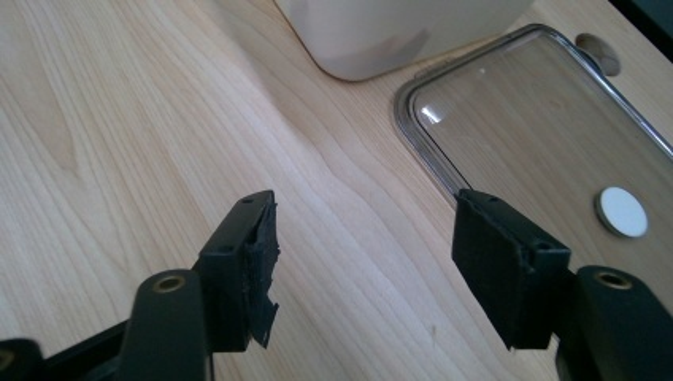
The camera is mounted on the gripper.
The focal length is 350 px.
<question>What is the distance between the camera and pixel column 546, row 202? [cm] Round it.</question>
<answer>It's 22 cm away.</answer>
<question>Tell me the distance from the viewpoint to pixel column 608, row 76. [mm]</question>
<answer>That's 298 mm.</answer>
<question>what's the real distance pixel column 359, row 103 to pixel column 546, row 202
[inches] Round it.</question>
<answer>About 5 in apart.</answer>
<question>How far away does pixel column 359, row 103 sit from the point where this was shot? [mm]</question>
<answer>It's 214 mm away.</answer>
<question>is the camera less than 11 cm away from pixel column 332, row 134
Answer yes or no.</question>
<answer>No.</answer>
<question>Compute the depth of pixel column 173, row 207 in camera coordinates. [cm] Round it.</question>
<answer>About 16 cm from the camera.</answer>
